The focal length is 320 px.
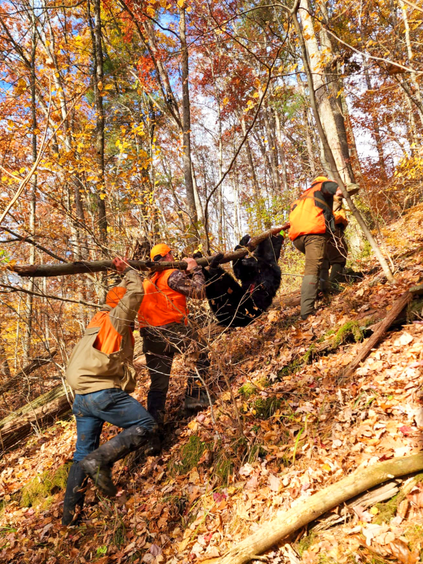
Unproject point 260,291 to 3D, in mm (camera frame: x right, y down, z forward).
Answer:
(833, 178, 5548)

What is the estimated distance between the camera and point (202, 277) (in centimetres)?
428

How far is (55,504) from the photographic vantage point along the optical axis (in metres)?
4.13

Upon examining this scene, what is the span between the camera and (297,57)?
20.7 feet

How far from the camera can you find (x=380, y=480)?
2.32 metres

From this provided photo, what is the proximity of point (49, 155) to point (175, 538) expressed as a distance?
744 cm

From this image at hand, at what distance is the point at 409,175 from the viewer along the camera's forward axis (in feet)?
23.3

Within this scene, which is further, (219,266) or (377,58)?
(219,266)

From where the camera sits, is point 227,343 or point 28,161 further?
point 28,161

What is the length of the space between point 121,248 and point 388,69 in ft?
15.2

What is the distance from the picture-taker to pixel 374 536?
2.11m

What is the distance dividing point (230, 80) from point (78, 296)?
13597 millimetres

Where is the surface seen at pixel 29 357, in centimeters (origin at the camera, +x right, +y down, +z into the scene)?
(-439, 184, 759)

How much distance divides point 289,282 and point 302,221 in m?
4.52

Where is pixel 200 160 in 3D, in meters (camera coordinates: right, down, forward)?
(-0.91, -9.42, 25.77)

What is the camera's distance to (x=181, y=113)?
8770mm

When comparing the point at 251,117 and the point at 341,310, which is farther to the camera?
the point at 251,117

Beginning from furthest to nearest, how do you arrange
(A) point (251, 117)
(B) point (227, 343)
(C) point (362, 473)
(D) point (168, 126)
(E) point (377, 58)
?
(A) point (251, 117), (D) point (168, 126), (B) point (227, 343), (E) point (377, 58), (C) point (362, 473)

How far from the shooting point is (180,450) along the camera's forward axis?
156 inches

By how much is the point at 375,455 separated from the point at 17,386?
7331 mm

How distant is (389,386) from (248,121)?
18672 mm

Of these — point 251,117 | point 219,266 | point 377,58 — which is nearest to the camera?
point 377,58

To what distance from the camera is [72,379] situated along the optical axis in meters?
3.52
